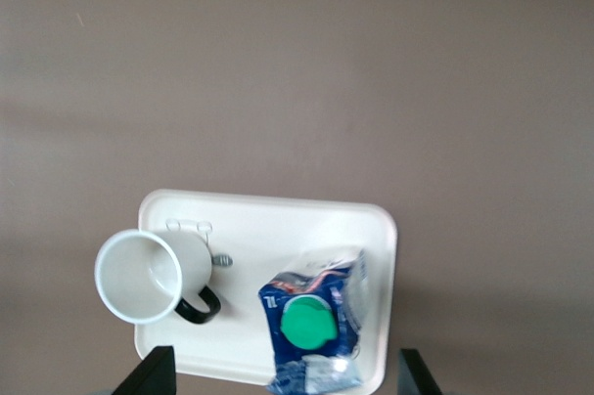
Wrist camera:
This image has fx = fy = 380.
Distance from the end of the fingers to the cup, please. Reply in plain English.
The cup is 326mm away.
The tray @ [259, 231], relative to the gripper: left side or right side? Reply in plain English.
I'd say left.
How far ahead of your fingertips is the tray, counting only the way the gripper faces? Reply in plain English.
Close to 279mm.
Relative to the claw's center line in the wrist camera, how far up or down is the tray? Reply in plain English.
Jog 15mm up.
